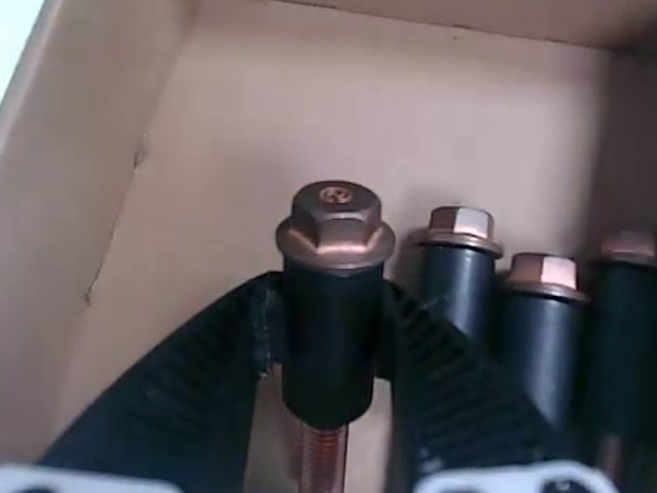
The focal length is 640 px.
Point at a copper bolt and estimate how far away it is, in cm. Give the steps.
Pixel: (324, 447)
Opposite edges: (300, 469), (345, 471)
Apparent size = sqrt((345 - 300)^2 + (471 - 469)^2) = 45 px
Actual size: about 1.0 cm
Distance = focal length * actual size / apparent size = 640 * 1.0 / 45 = 14.2 cm
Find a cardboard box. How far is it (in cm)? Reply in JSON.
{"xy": [564, 65], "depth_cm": 19.4}
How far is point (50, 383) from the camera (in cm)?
17.5
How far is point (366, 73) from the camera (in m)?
0.20
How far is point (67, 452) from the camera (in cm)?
8.5
